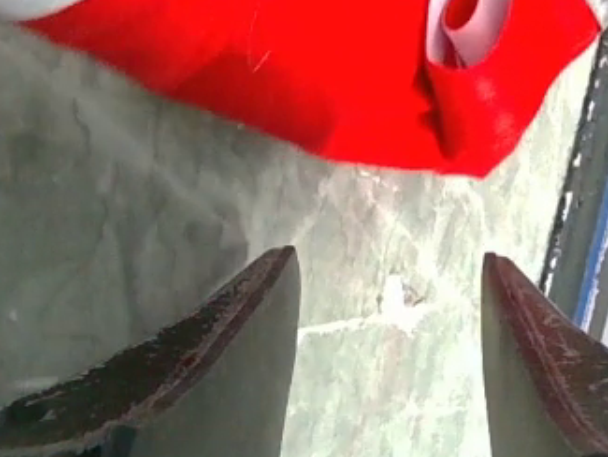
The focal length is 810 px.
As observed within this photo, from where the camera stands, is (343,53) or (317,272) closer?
(343,53)

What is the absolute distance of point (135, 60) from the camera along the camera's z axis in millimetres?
115

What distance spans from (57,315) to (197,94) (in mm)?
39

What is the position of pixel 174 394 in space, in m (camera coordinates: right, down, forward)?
(-0.012, 0.016, 0.084)

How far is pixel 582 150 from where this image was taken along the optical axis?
1.066 ft

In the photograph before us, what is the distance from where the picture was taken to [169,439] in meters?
0.08

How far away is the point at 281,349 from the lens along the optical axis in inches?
5.07

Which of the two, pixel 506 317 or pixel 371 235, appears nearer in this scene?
pixel 506 317

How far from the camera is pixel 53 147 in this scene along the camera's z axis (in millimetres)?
117

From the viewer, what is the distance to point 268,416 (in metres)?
0.12

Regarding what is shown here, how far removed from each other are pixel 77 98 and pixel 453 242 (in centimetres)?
14.5

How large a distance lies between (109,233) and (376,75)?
2.31 inches

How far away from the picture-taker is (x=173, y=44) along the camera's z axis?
0.370 feet

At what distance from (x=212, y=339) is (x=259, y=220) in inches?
2.38

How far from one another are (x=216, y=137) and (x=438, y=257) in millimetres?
108

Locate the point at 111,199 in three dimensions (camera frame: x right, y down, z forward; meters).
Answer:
(-0.029, -0.005, 0.128)

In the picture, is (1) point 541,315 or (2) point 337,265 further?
(2) point 337,265

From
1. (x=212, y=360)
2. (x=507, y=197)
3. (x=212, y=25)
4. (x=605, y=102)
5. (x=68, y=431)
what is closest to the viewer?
(x=68, y=431)

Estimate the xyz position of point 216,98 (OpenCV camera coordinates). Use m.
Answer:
(-0.013, -0.021, 0.130)

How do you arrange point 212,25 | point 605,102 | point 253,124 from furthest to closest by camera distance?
point 605,102 → point 253,124 → point 212,25

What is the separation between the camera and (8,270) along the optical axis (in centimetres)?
11.7

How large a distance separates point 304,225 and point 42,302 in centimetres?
6.3

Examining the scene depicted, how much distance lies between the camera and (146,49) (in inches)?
4.42
